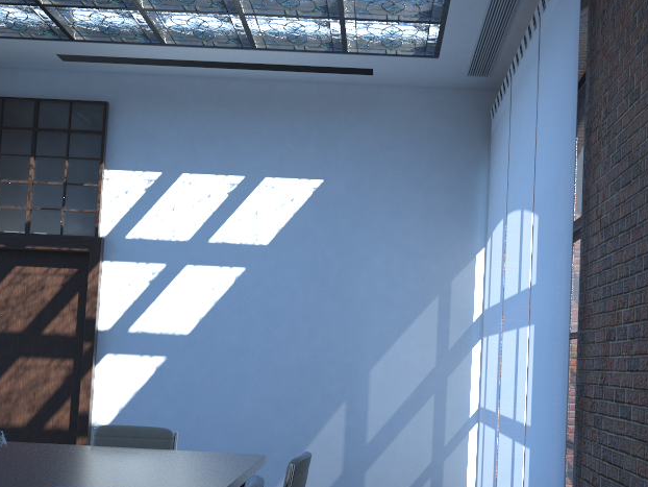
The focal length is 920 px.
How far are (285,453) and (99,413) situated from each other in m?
1.74

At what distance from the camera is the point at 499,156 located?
7768 mm

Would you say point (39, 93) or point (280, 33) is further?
point (39, 93)

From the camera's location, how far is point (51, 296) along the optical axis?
342 inches

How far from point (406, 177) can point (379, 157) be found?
31cm

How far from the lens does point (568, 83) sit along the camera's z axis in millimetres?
4932

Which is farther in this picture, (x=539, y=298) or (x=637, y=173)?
(x=539, y=298)

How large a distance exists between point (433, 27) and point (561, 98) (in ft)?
7.63

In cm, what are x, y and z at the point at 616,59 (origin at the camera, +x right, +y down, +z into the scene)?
(134, -84, 421)

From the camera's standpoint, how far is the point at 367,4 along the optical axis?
6865mm

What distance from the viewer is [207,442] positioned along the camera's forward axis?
330 inches

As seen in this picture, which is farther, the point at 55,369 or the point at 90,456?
the point at 55,369

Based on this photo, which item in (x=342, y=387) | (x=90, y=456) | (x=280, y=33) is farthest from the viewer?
(x=342, y=387)

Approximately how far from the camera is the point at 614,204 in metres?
4.09

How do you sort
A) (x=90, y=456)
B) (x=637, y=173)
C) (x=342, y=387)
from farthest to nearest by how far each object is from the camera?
(x=342, y=387) > (x=90, y=456) > (x=637, y=173)

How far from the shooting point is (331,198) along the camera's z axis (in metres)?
8.60

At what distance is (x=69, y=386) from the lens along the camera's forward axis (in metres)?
8.56

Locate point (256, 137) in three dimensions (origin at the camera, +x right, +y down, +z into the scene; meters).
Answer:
(-0.62, -0.99, 8.72)

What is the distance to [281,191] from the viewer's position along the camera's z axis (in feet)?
28.3

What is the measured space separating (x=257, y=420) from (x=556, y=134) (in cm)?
434

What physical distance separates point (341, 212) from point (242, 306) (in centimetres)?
126

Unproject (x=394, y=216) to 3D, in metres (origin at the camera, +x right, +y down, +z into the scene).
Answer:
(0.65, -0.25, 8.55)

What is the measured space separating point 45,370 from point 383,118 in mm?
3908
